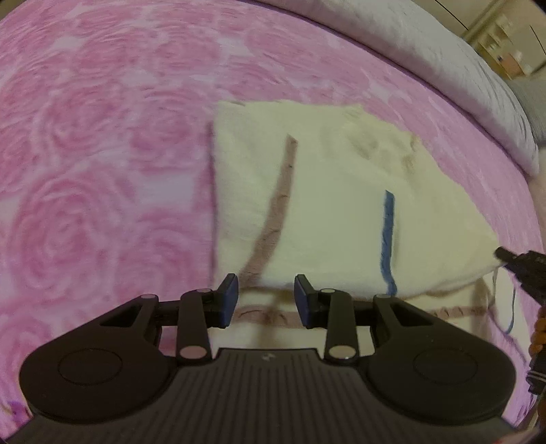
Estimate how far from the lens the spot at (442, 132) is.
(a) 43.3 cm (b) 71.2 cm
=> (a)
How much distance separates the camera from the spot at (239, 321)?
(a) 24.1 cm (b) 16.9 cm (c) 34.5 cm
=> (b)
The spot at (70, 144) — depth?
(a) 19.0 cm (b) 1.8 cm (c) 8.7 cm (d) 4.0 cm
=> (a)
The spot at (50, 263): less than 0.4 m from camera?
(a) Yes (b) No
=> (a)
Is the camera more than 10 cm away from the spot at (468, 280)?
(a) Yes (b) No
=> (a)
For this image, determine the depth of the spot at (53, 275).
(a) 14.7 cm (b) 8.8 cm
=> (a)
